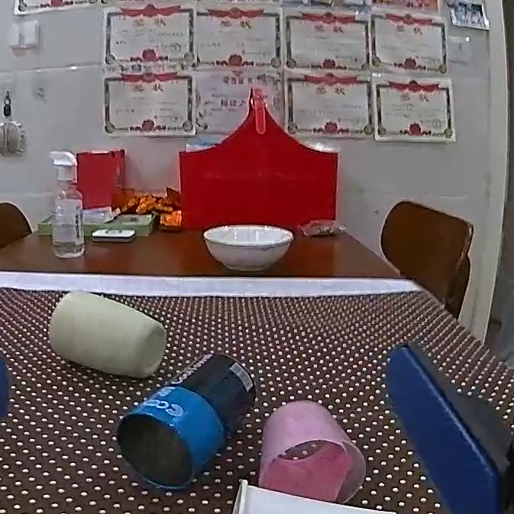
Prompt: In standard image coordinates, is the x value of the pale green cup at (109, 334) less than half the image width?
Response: yes

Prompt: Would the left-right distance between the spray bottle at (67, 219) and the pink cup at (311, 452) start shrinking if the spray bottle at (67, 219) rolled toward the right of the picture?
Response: yes

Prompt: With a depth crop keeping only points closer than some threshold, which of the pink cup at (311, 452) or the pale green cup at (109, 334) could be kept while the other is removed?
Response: the pink cup

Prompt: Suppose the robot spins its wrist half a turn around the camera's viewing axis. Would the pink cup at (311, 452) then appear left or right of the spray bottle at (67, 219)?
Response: left

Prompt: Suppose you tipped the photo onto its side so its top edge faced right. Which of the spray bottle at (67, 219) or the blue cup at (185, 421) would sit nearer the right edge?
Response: the spray bottle

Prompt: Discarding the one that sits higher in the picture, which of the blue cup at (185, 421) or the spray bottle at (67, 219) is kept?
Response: the blue cup

